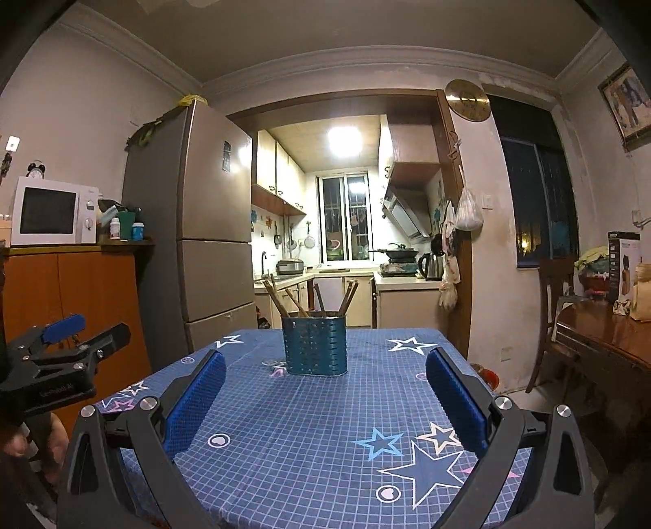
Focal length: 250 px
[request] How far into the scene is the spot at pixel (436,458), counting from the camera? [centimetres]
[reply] Somewhere near 24.0 centimetres.
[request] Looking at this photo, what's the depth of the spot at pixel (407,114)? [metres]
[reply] 1.552 metres.
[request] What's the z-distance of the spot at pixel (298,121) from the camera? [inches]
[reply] 65.8 inches.
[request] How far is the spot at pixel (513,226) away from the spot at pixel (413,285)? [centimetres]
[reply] Looks like 81.7 centimetres.
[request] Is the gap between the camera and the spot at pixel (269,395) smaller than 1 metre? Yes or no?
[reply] Yes.
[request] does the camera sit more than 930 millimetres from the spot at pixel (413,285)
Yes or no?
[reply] Yes.
